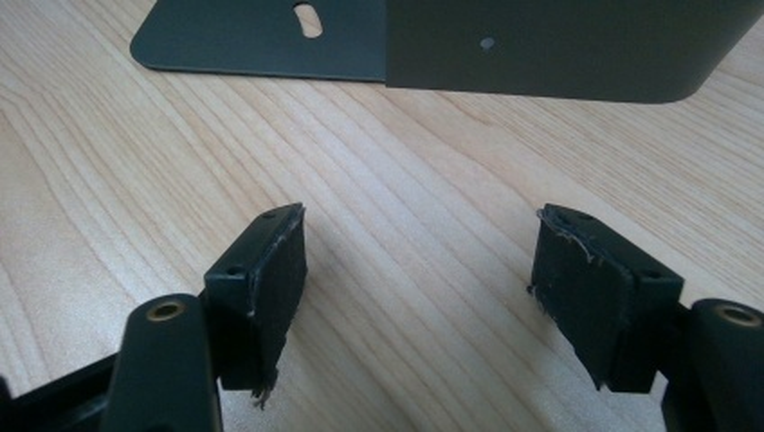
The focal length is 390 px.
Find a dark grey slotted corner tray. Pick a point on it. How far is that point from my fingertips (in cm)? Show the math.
Where the fingertips would meet: at (412, 238), depth: about 11.2 cm
Dark grey slotted corner tray: at (600, 49), depth: about 12.3 cm
Forward = object depth - fingertip depth = 12.3 - 11.2 = 1.1 cm
Right of the fingertips: about 6.0 cm
Down from the fingertips: about -5.9 cm
Total distance = sqrt(forward^2 + right^2 + down^2) = sqrt(1.1^2 + 6.0^2 + (-5.9)^2) = 8.5 cm
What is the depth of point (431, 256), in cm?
11.0
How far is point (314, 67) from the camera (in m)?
0.146
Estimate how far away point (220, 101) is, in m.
0.140
